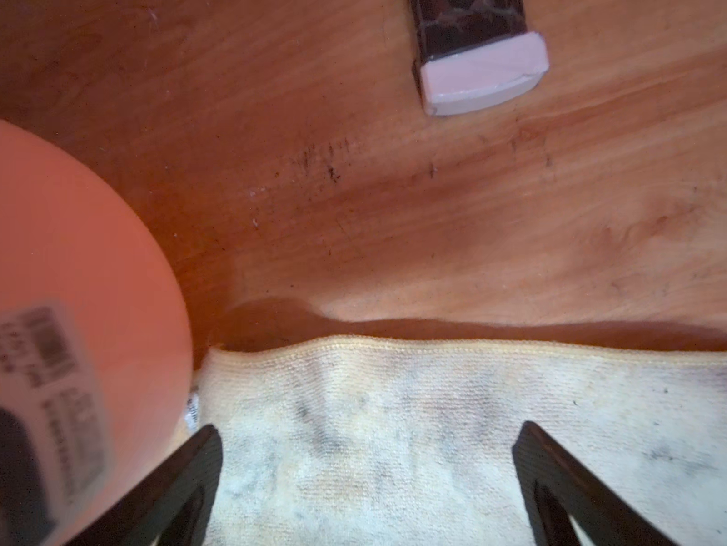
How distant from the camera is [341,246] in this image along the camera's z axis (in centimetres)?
16.0

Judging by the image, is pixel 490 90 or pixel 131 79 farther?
pixel 131 79

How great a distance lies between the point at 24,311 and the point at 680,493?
10.48 inches

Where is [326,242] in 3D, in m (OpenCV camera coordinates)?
(-0.019, -0.015, 0.161)

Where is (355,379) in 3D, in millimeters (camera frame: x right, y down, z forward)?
(-4, 50, 156)

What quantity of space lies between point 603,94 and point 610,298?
0.088 metres

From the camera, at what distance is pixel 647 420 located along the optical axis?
0.140 meters

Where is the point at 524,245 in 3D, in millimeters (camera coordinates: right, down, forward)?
(78, -12, 146)

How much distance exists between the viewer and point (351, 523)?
16.4cm

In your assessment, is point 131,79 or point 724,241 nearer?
point 724,241

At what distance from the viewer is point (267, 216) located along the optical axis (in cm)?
16.4

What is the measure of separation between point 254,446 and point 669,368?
0.205m

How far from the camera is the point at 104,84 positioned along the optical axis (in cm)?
17.2

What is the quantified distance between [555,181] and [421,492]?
15.8 centimetres

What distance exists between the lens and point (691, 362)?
0.440 feet

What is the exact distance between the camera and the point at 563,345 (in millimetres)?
144

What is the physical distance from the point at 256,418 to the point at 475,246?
141 millimetres

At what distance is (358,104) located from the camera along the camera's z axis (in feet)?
0.499

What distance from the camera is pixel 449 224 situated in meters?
0.151

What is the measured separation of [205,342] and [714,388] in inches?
9.90
